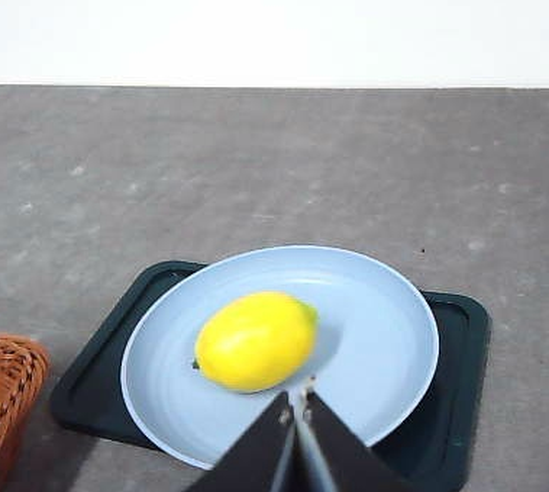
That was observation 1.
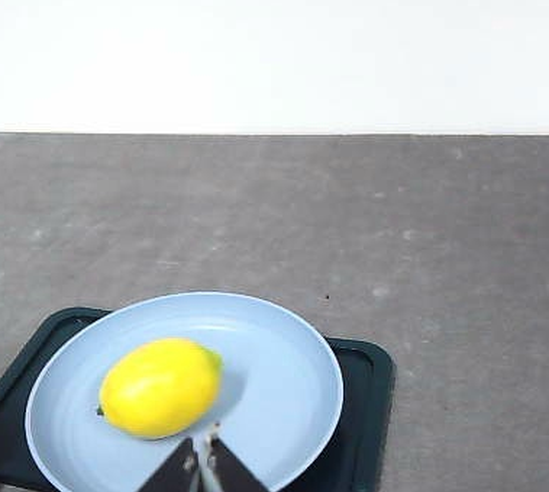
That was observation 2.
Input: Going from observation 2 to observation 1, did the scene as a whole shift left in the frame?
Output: no
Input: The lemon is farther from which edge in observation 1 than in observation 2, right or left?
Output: left
